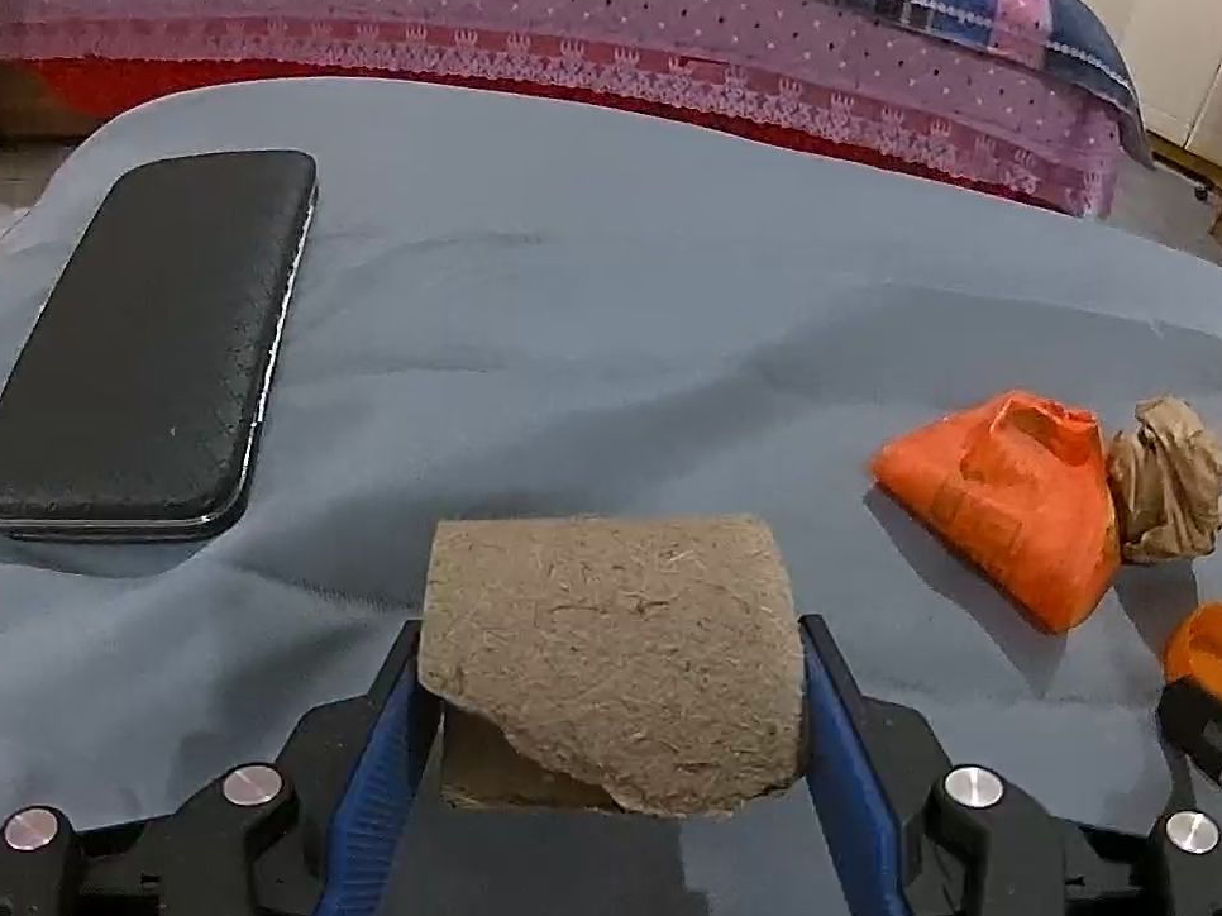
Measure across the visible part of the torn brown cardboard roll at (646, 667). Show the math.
Real size ≈ 5.3 cm
Edges: (417, 670), (803, 666)
Size in the image = √((803 − 417)² + (670 − 666)²) = 386 px
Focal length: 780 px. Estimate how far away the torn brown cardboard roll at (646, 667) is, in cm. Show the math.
Depth = focal length × real size / size in the image = 780 × 5.3 / 386 = 10.7 cm
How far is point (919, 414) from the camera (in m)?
0.22
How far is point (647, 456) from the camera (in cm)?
19.6
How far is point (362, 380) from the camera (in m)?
0.20
